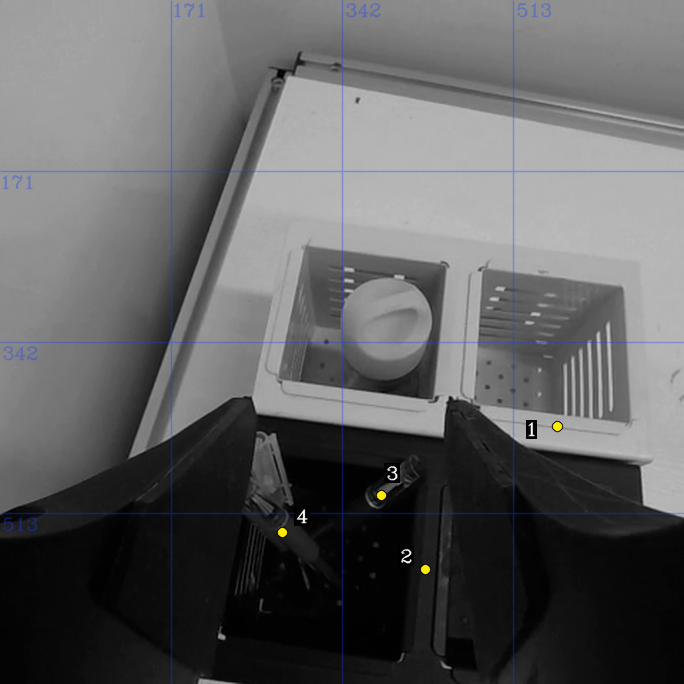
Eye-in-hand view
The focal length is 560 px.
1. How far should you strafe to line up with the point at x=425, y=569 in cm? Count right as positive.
3.0
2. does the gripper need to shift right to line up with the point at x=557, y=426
Yes.
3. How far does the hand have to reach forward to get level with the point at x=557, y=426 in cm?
5.3
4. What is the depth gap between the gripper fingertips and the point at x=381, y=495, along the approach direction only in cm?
2.5
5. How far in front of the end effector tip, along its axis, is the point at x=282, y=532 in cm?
1.2
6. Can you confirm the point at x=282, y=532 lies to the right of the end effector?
No.
